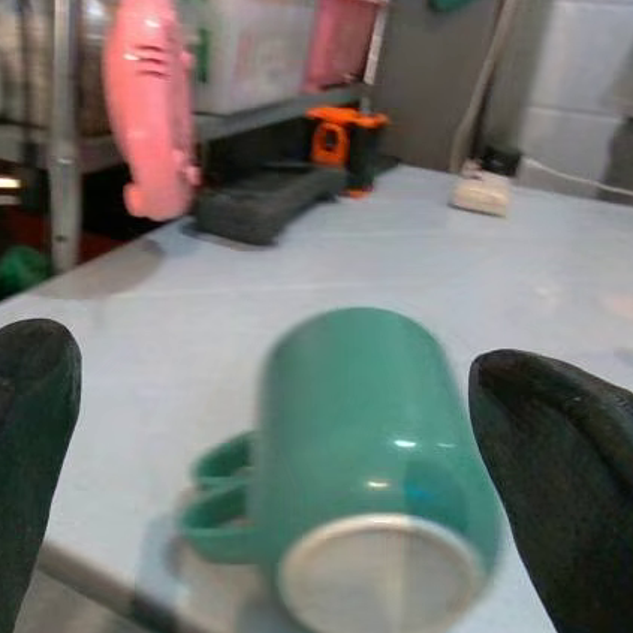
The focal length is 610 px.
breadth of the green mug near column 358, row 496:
8.7 centimeters.
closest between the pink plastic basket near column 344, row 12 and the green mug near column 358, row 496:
The green mug.
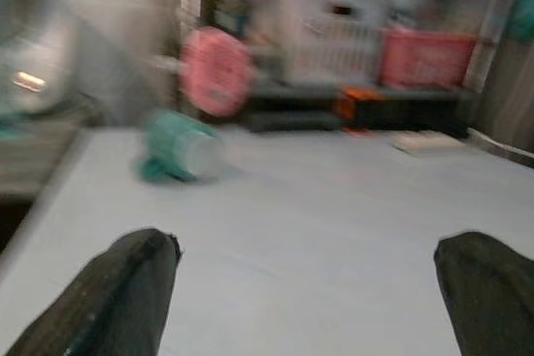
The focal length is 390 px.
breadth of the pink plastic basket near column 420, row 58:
12.5 centimeters.
